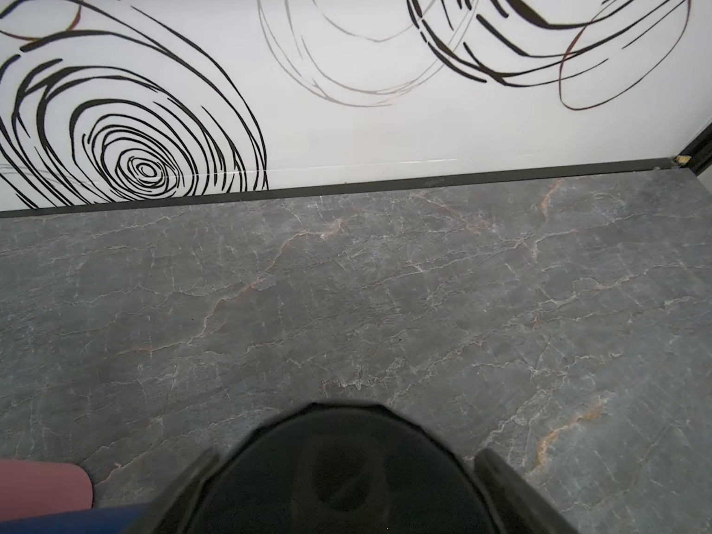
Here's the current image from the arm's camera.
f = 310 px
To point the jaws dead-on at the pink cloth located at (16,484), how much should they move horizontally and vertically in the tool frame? left by 20.2 cm, then down by 9.9 cm
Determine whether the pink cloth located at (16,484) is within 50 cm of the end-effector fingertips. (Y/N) Y
